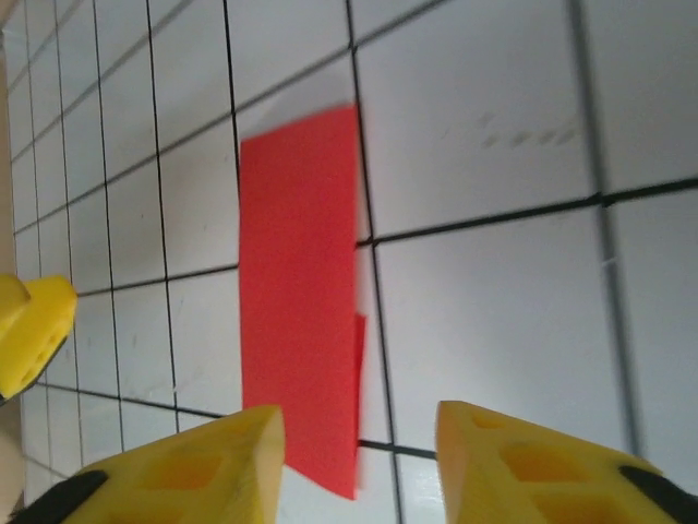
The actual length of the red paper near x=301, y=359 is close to two hundred millimetres.
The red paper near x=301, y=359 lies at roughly two hundred forty-four millimetres from the camera.
